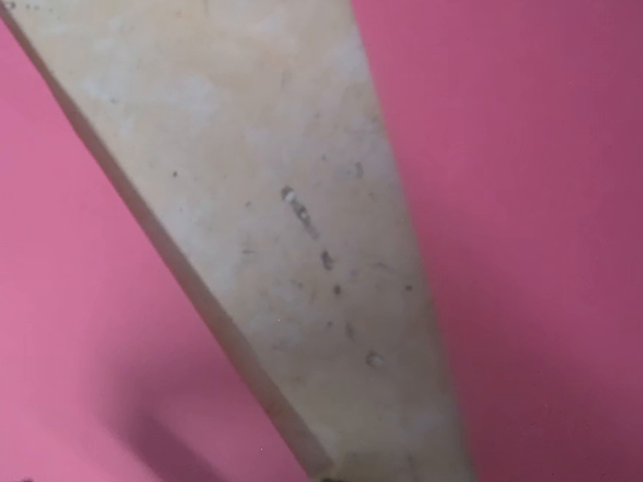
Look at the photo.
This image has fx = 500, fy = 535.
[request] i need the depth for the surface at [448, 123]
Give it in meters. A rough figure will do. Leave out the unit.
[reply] 0.09
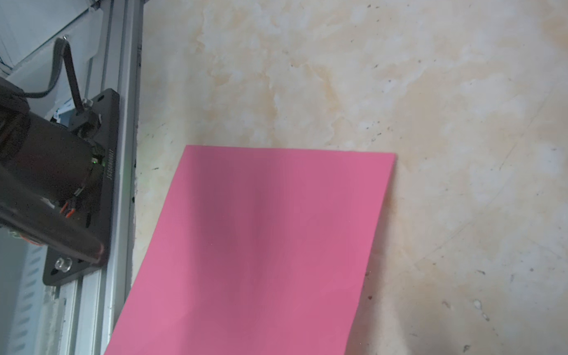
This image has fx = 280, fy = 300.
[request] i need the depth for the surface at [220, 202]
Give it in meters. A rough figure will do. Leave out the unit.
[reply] 0.22
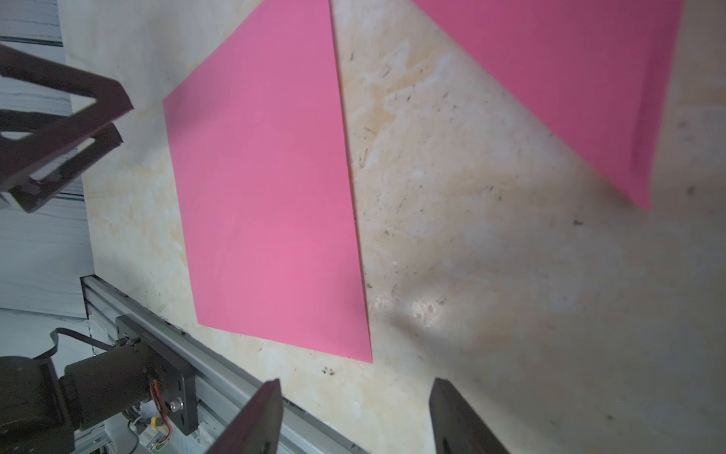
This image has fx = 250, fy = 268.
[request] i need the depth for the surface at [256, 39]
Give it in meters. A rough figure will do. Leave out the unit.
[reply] 0.14
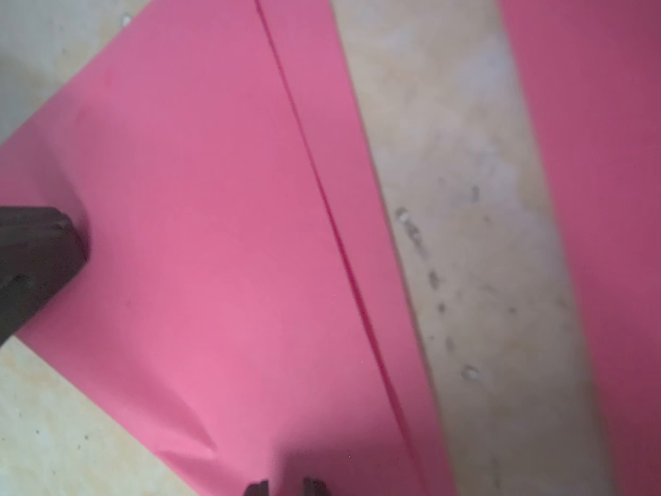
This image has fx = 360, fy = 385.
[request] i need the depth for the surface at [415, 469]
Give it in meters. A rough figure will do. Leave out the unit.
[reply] 0.08
